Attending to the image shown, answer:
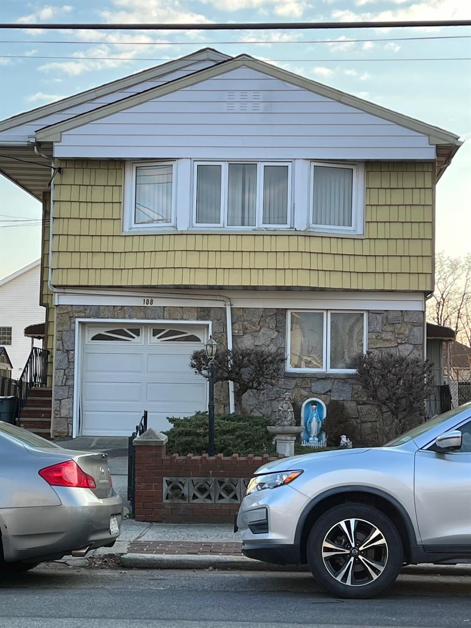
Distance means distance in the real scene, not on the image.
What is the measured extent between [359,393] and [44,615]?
9510 mm

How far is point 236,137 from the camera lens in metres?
14.6

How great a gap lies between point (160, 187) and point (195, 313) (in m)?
2.39

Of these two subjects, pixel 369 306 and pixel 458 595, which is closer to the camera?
pixel 458 595

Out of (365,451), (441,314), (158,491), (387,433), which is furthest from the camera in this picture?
(441,314)

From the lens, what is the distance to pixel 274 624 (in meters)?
5.55

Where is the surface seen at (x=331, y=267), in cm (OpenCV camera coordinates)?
(170, -82, 1437)

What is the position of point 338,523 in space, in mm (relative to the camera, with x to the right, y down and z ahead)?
(786, 1596, 6180)

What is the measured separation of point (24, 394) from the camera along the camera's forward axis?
52.9 feet

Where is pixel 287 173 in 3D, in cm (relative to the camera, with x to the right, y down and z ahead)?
(94, -253, 1466)

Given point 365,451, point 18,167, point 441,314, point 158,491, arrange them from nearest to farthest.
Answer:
1. point 365,451
2. point 158,491
3. point 18,167
4. point 441,314

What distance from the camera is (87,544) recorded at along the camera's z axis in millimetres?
6562

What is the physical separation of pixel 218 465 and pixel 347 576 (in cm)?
355

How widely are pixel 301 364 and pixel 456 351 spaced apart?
102 feet

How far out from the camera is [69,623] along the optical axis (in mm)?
5496

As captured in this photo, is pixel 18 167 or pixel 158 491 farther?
pixel 18 167

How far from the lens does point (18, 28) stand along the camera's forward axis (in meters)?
10.6

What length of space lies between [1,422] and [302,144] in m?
8.88

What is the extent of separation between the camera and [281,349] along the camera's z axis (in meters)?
14.6

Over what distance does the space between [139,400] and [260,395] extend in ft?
7.44

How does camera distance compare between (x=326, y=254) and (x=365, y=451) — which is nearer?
(x=365, y=451)

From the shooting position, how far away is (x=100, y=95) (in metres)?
16.7

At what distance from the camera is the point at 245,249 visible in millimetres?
14398
